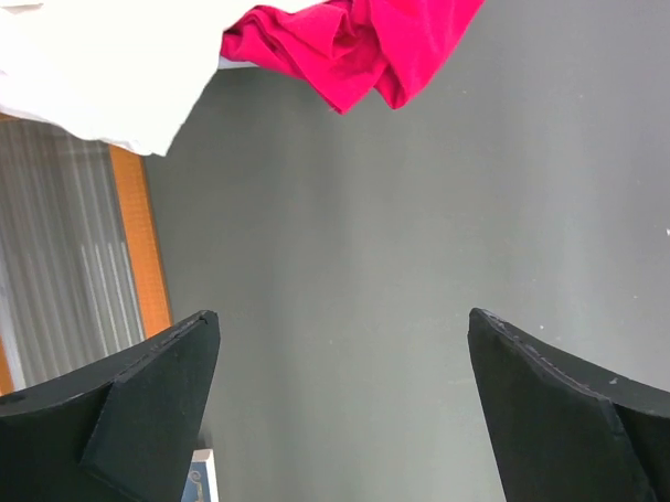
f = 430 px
**Question:** Are my fingertips within 70 millimetres of the cloth at (x=351, y=46)?
**Answer:** No

